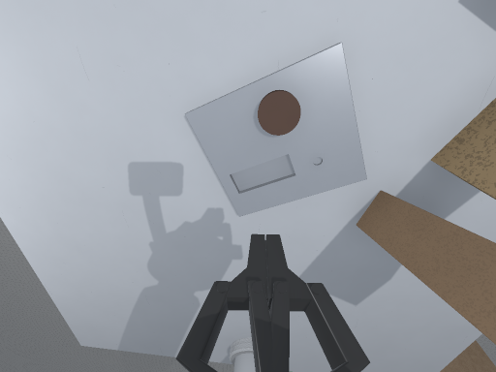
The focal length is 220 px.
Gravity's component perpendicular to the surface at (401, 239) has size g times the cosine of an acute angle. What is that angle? 90 degrees
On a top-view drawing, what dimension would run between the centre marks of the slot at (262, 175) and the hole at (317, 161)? 6 cm
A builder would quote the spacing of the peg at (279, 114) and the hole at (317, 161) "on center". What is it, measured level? 6 cm
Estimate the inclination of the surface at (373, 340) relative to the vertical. 90 degrees
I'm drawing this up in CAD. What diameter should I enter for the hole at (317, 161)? 1 cm
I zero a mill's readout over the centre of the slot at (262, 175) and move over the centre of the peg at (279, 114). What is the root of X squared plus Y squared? 7 cm
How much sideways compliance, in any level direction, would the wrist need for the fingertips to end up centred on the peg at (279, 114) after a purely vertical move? 5 cm
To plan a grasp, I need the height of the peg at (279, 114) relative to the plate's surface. 1 cm
